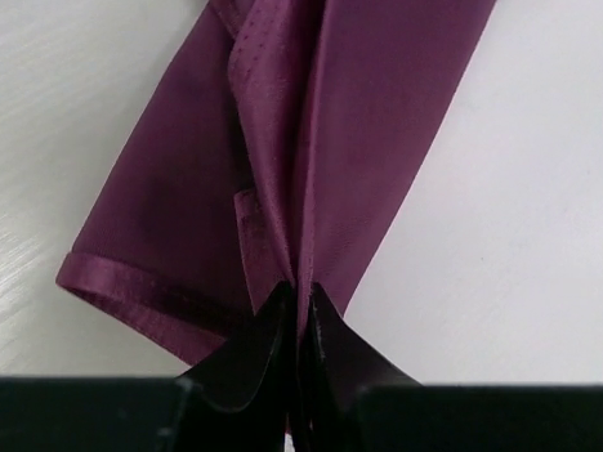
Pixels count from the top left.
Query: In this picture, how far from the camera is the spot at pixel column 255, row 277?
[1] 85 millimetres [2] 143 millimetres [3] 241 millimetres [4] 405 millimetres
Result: 2
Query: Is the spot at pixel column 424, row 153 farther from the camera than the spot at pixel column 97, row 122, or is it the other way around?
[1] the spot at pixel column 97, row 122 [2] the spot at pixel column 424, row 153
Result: 2
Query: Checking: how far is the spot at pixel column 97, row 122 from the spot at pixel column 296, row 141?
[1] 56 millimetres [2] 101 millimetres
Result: 1
